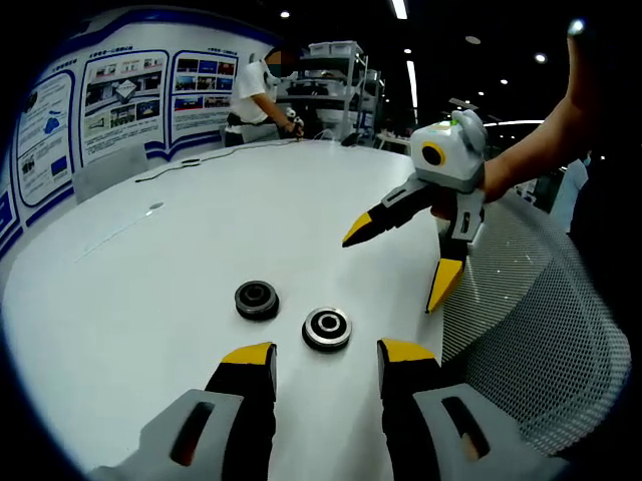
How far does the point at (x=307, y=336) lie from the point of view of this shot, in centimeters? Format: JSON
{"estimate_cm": 17.1}
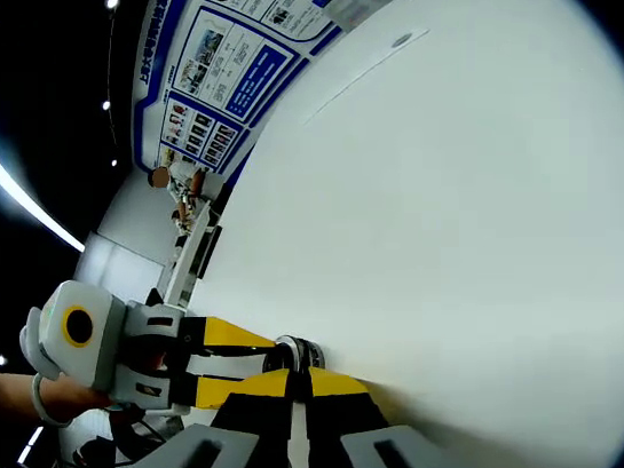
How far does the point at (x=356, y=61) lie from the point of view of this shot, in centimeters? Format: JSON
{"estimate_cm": 37.5}
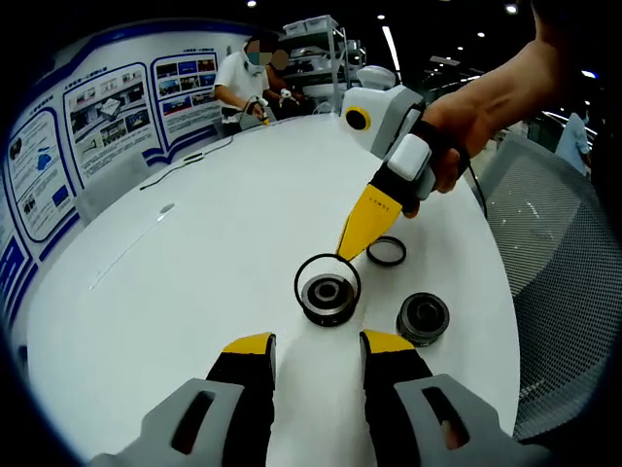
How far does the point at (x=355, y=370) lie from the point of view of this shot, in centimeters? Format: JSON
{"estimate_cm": 12.3}
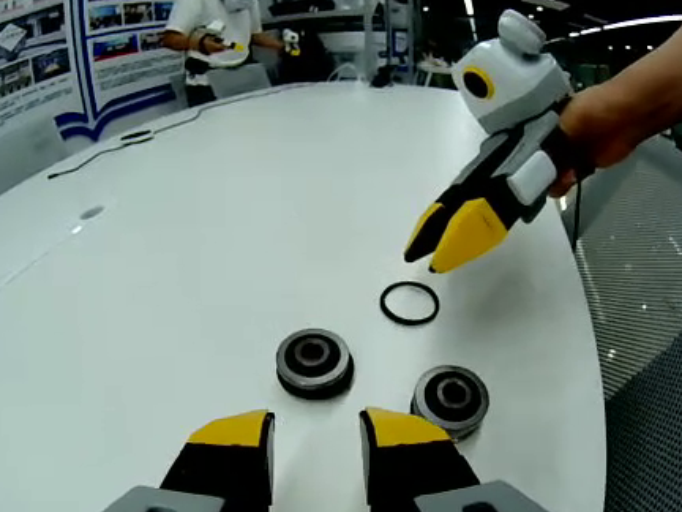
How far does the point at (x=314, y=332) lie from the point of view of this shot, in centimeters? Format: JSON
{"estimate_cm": 19.6}
